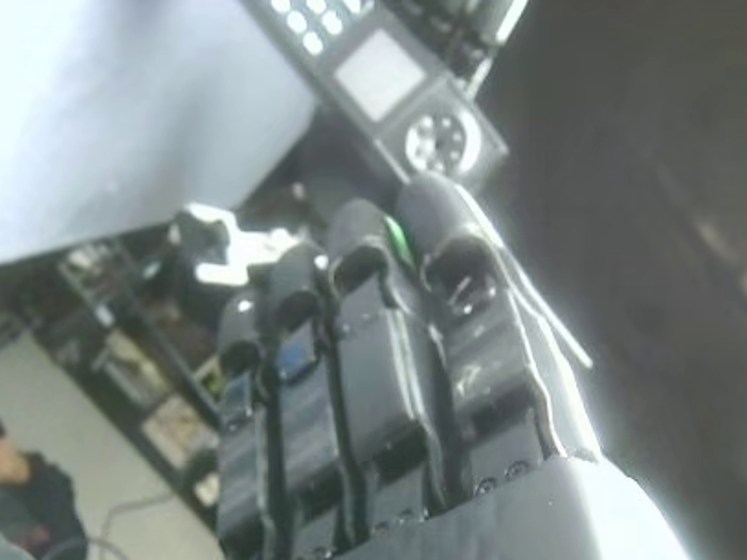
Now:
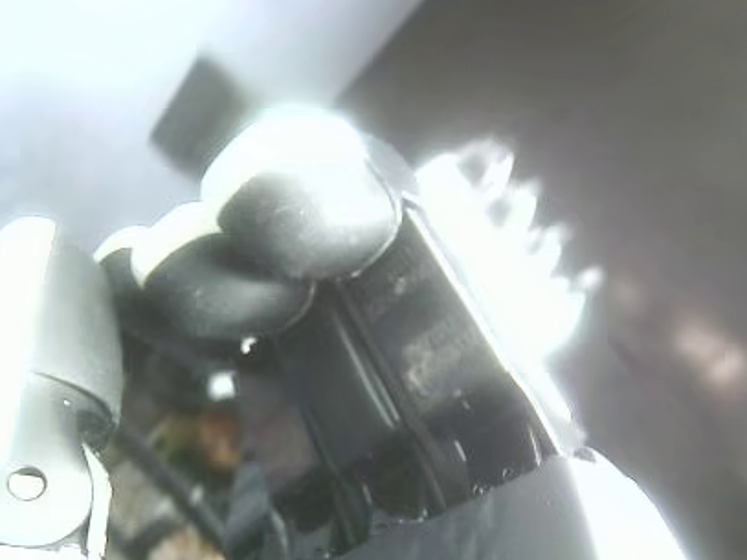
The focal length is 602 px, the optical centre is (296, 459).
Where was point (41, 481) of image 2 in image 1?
moved
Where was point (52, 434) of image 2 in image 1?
moved
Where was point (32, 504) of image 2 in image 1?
moved
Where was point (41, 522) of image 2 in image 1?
moved
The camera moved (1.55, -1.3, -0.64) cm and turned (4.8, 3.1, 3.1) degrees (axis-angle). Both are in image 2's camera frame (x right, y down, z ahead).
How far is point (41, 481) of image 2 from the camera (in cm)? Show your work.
Match in image 1: it moved, so can't triangulate
Depth: about 6.3 cm
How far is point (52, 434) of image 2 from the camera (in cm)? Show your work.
Match in image 1: it moved, so can't triangulate
Depth: about 6.7 cm
